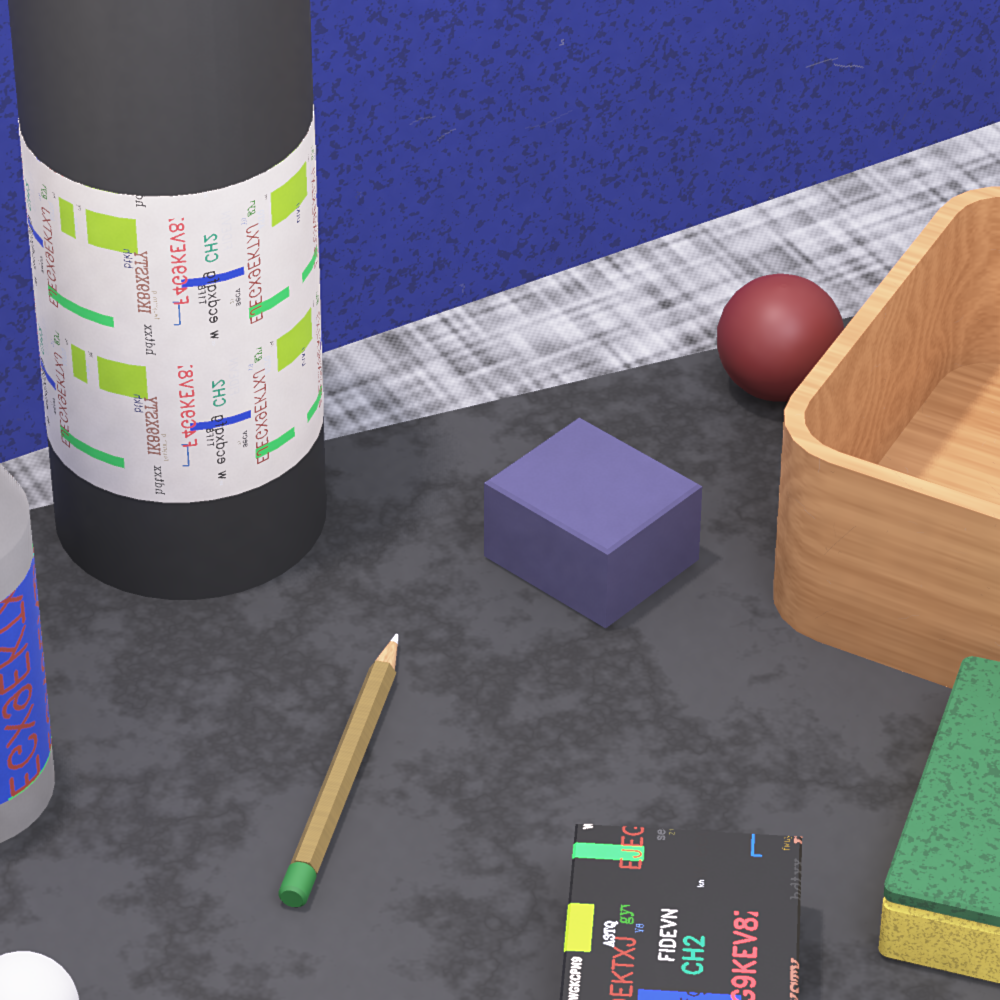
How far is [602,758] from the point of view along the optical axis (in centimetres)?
117.1

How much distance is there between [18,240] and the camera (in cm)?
165.0

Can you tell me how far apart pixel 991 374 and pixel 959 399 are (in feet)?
0.06

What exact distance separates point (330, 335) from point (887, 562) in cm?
63.4

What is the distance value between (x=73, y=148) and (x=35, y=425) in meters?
0.60

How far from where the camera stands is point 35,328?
5.519ft

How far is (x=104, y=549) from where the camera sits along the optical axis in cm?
122.2

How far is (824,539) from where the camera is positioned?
1.19 meters

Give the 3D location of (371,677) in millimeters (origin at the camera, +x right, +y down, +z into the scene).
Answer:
(-39, 54, 1186)

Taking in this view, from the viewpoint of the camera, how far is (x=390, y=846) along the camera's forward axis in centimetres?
114.1

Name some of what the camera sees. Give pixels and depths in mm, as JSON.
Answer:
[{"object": "block", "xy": [592, 521], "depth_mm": 1206}]

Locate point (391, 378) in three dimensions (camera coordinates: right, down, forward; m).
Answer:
(-0.037, -0.041, 1.315)

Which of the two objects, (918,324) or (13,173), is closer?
(918,324)

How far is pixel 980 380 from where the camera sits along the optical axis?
51.57 inches

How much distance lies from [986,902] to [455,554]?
23.9 cm

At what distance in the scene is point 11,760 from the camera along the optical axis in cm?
112.6

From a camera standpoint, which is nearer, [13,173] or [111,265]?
[111,265]

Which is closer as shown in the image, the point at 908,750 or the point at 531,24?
the point at 908,750
